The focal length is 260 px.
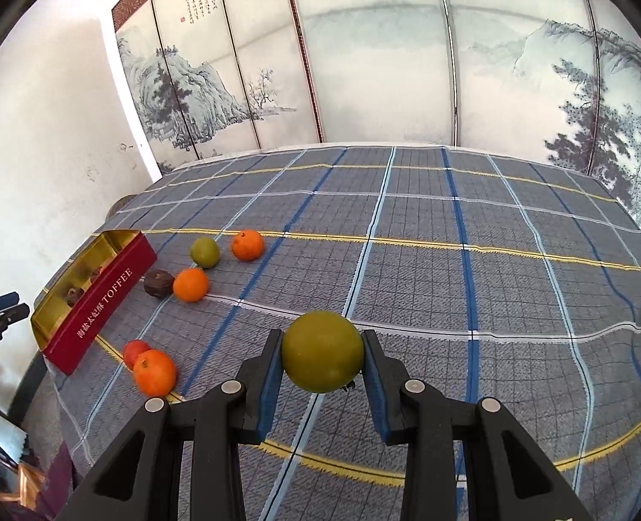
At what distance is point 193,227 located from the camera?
392mm

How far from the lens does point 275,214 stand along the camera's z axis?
36.1 cm

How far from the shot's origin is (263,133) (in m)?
1.172

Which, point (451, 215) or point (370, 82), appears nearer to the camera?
point (451, 215)

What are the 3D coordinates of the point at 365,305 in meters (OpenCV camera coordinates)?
(0.038, 0.038, 0.217)

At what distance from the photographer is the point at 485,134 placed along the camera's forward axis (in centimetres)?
65.5

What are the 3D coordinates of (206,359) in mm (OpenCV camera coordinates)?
(-97, 84, 198)

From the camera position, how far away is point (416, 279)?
0.228m

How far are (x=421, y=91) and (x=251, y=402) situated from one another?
36.13 inches

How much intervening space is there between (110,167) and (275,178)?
1730 millimetres

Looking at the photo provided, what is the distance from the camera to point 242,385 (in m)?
0.075

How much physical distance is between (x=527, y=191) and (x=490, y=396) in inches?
13.92

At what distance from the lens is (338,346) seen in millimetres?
101

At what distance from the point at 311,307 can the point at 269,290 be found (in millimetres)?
49

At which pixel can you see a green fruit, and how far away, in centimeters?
(321,351), 9.9 centimeters

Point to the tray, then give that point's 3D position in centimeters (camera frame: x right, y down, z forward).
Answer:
(97, 308), at (-29.0, 5.9, 24.5)

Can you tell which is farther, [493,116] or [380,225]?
[493,116]

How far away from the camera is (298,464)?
5.01 inches

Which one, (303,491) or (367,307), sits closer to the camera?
(303,491)
